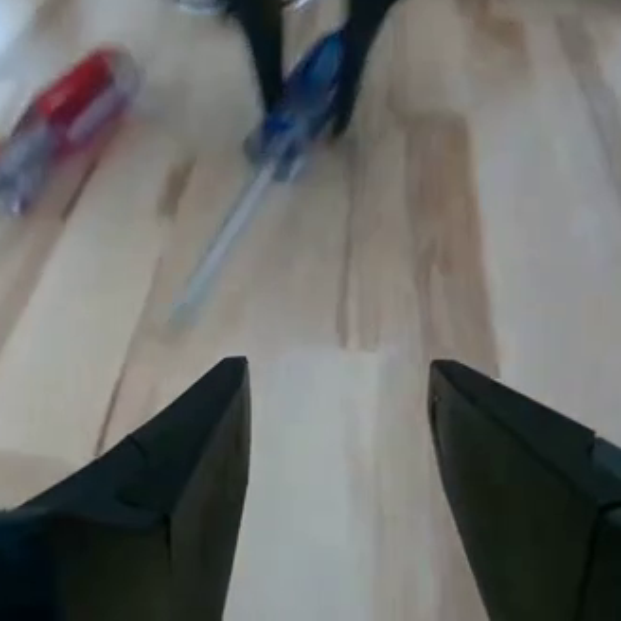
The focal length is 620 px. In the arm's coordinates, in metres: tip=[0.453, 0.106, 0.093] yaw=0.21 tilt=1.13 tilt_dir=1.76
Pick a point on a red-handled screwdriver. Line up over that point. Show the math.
Red-handled screwdriver: at (74, 112)
Spot straight below the gripper: (308, 573)
Offset right in the picture ~ -0.105 m
Offset up in the picture ~ 0.187 m
Picture right, in the arm's axes = (cos(yaw), sin(yaw)) = (cos(0.21), sin(0.21)) = (0.978, 0.208)
Picture up, in the arm's axes = (-sin(yaw), cos(yaw)) = (-0.208, 0.978)
Move = offset right * picture right + offset up * picture up = -0.105 * (0.978, 0.208) + 0.187 * (-0.208, 0.978) = (-0.142, 0.161) m
Goal = tip + move = (0.453, 0.106) + (-0.142, 0.161) = (0.311, 0.267) m
Length of the move = sqrt((-0.142)**2 + 0.161**2) = 0.215 m
Lined up before the move (within 0.02 m)? 0.215 >= 0.02, so no
